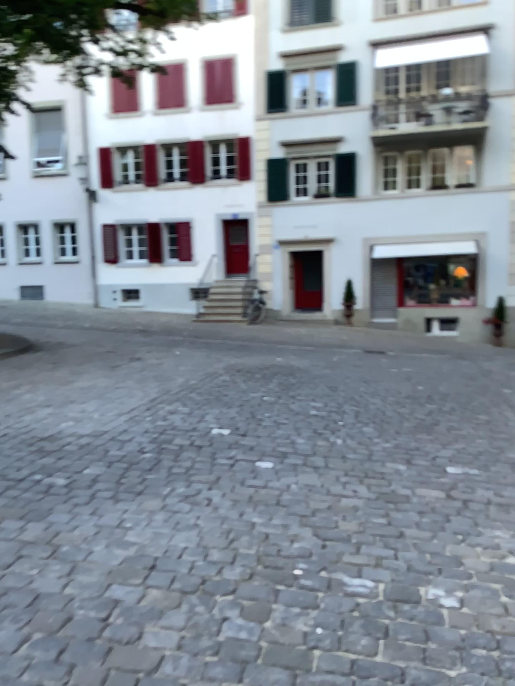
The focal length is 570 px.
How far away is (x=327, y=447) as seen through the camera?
4.50 m

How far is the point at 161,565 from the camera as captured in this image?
8.47ft

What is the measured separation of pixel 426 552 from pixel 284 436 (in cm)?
210

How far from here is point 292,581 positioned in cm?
247

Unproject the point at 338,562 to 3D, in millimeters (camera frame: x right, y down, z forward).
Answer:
(379, 1058, 2643)

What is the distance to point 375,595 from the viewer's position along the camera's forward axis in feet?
7.79

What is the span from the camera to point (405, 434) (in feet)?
16.1

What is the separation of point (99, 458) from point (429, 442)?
2618mm

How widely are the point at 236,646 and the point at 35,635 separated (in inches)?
28.8

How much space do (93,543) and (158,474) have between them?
40.4 inches

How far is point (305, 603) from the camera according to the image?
231 cm

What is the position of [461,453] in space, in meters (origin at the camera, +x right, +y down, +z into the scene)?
(1.59, 0.91, 4.40)

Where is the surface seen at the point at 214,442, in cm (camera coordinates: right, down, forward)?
(-34, 86, 457)

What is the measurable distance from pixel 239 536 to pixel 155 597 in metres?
0.66

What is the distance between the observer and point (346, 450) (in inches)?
175

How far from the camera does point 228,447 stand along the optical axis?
14.6ft

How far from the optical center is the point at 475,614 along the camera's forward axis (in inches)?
88.8
